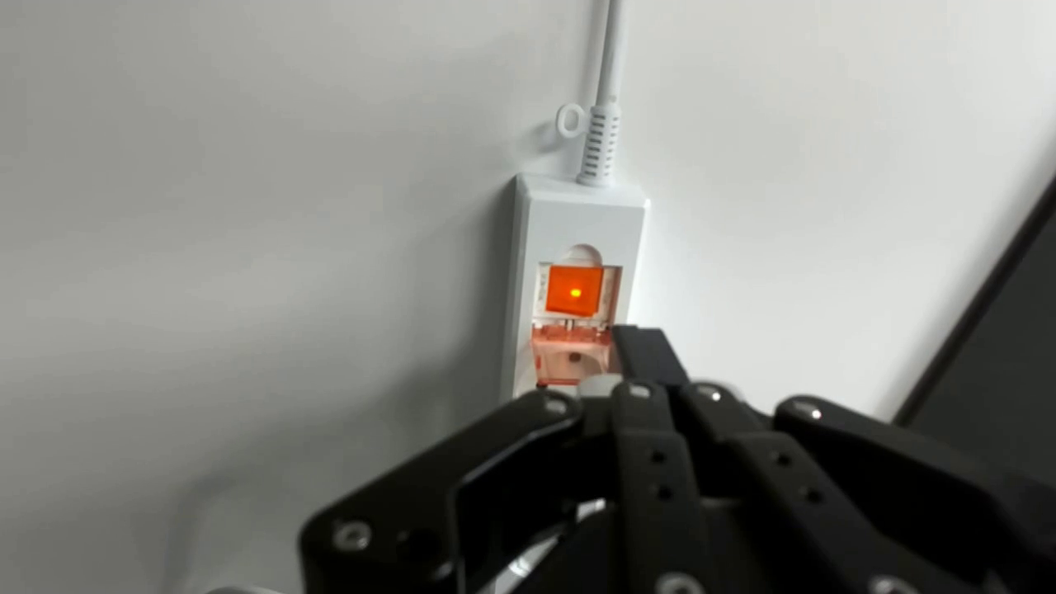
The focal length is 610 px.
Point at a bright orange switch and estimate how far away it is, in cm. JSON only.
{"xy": [573, 289], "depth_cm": 24.0}
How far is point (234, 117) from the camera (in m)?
0.234
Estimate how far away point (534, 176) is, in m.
0.247
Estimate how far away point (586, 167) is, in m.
0.234
